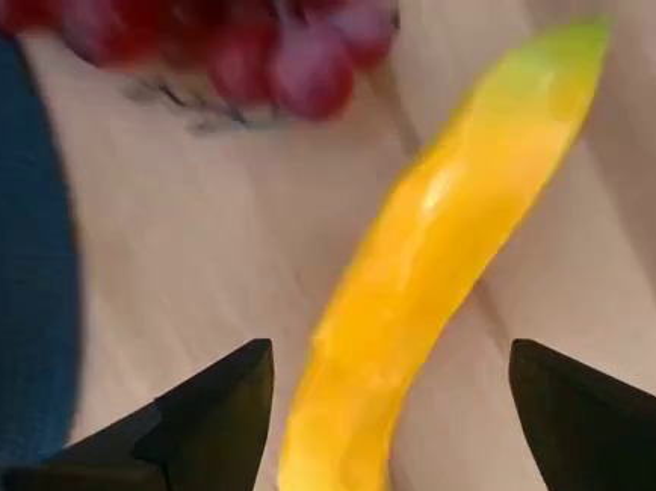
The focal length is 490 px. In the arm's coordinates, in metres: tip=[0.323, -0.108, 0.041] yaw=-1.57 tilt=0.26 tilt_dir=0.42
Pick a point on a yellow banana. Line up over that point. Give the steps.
Yellow banana: at (428, 287)
Where the gripper would land: (402, 348)
Gap right in the image ≈ 0.006 m
Gap up in the image ≈ 0.016 m
Image right, in the arm's axes = (cos(yaw), sin(yaw)) = (cos(-1.57), sin(-1.57)) = (0.001, -1.000)
Image up, in the arm's axes = (-sin(yaw), cos(yaw)) = (1.000, 0.001)
Move = gap right × image right + gap up × image up = 0.006 × (0.001, -1.000) + 0.016 × (1.000, 0.001) = (0.016, -0.006) m
New position = tip + move = (0.323, -0.108) + (0.016, -0.006) = (0.339, -0.114) m
Length of the move = √(0.016² + (-0.006)²) = 0.017 m
Lined up to begin with (within 0.02 m)? 0.017 < 0.02, so yes
